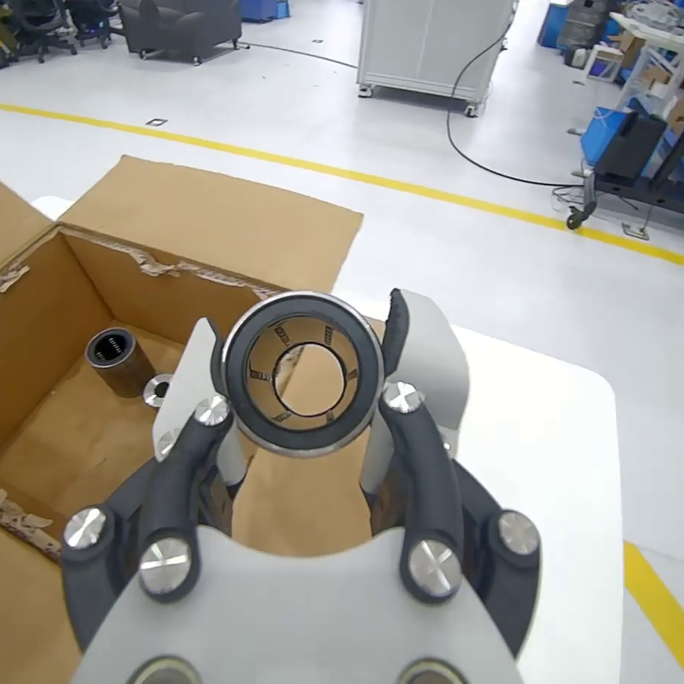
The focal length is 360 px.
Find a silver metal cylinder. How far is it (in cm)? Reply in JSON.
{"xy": [114, 352], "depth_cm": 38.8}
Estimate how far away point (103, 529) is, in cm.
6.9
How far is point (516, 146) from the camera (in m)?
2.210
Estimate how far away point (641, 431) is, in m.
1.007
